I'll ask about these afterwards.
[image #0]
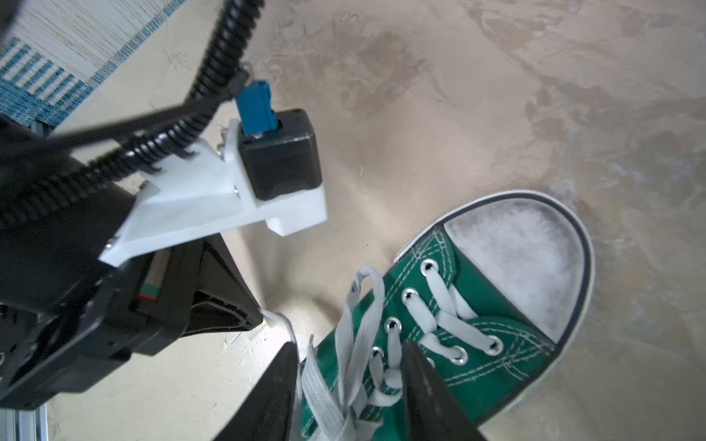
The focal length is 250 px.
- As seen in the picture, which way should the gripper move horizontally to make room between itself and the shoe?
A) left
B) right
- A)
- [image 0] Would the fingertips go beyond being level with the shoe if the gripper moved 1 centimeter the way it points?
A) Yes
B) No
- B)
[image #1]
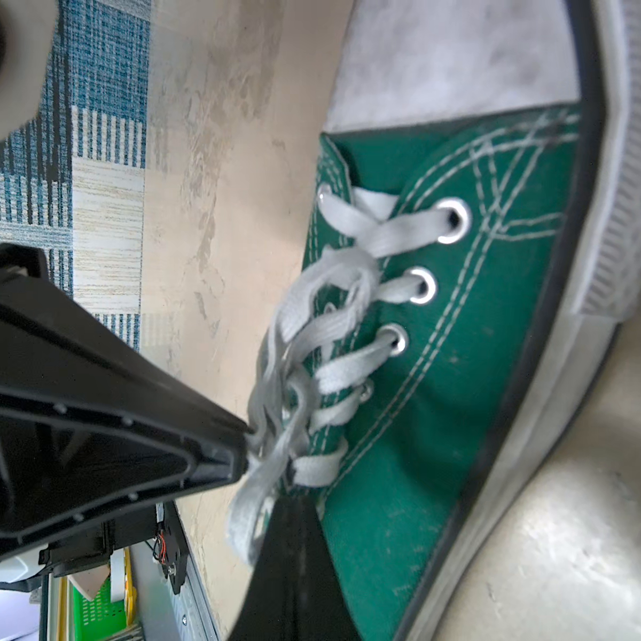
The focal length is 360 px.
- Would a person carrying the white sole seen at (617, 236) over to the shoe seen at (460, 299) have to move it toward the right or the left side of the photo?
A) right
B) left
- B)
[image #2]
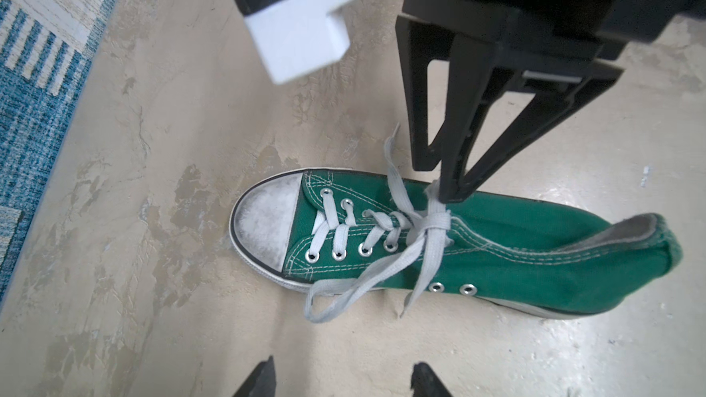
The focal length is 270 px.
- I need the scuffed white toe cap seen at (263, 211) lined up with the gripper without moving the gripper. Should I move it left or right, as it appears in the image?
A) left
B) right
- B)
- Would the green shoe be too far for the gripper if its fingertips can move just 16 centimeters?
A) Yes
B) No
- B)
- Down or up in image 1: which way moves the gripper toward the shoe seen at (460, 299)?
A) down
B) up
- B)
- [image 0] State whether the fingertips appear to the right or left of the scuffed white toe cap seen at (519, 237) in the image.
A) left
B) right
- A)
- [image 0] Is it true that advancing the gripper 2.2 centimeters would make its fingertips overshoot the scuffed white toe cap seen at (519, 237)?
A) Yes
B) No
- B)
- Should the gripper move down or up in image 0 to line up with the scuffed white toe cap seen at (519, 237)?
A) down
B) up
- B)
